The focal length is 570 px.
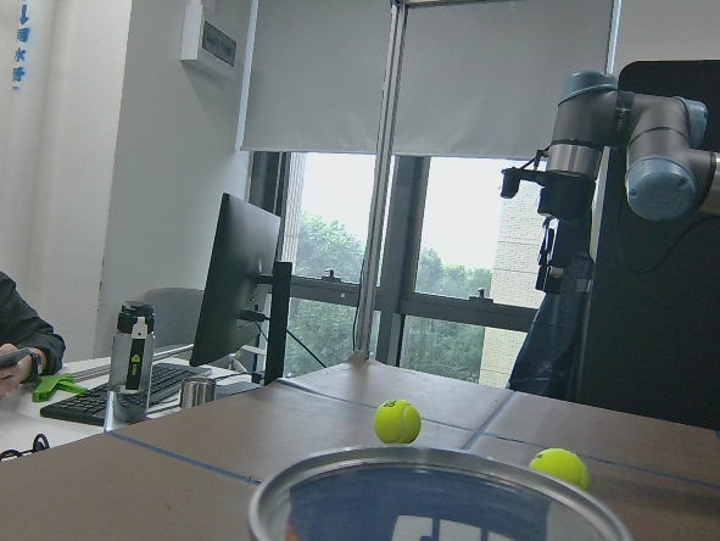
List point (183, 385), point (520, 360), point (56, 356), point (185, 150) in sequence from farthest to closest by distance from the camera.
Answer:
point (185, 150)
point (520, 360)
point (56, 356)
point (183, 385)

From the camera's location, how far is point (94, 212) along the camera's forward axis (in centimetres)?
225.0

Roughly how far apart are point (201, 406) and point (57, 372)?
602mm

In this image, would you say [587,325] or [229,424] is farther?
[587,325]

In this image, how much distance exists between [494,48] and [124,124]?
1.602 m

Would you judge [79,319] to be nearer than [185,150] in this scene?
Yes

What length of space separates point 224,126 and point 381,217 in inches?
66.39

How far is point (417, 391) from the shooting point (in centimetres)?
117.1

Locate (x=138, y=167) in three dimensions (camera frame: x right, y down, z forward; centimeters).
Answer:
(-91.3, -42.4, 234.0)

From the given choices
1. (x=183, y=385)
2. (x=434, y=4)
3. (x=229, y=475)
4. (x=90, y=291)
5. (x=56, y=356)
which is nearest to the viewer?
(x=229, y=475)

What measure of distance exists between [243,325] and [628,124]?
0.847 m

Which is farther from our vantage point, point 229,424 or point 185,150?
point 185,150

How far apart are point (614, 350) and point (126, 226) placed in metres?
1.962

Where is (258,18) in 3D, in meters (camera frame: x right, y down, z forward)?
(-0.517, -1.286, 2.908)

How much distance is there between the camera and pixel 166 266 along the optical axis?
8.402 ft

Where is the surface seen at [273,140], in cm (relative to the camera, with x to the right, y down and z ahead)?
(-43.9, -65.9, 288.5)

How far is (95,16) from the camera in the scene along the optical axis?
88.12 inches

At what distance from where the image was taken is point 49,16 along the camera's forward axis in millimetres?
2256

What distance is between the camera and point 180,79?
249.2cm

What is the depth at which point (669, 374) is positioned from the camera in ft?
6.606

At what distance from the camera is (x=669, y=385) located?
201.3 cm

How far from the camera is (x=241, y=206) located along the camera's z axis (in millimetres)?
1094

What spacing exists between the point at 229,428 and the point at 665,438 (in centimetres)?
78.0
